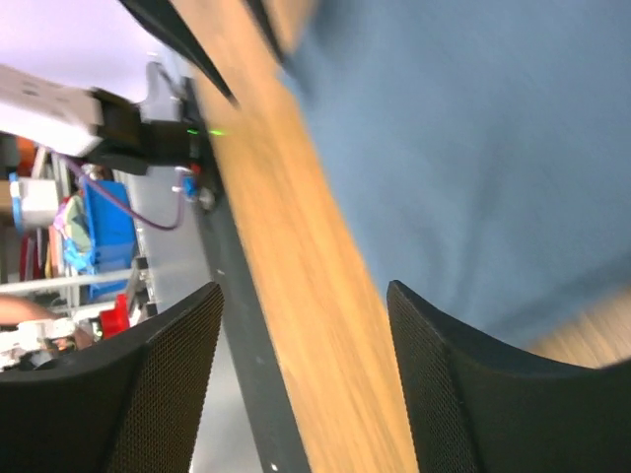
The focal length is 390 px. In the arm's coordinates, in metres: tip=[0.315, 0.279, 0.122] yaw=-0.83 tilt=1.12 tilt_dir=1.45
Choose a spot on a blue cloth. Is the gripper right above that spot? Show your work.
Blue cloth: at (469, 122)
Where the gripper would land: (467, 258)
Error right in the image ≈ 0.000 m
Error up in the image ≈ 0.072 m
Image right, in the arm's axes = (cos(yaw), sin(yaw)) = (cos(-0.83), sin(-0.83)) = (0.675, -0.738)
Image up, in the arm's axes = (-sin(yaw), cos(yaw)) = (0.738, 0.675)
Move = error right · image right + error up · image up = 0.000 · (0.675, -0.738) + 0.072 · (0.738, 0.675) = (0.053, 0.049) m
New position = tip + move = (0.315, 0.279) + (0.053, 0.049) = (0.368, 0.328) m
Length of the move = √(0.053² + 0.049²) = 0.072 m
Lined up (within 0.02 m)? 0.072 ≥ 0.02, so no
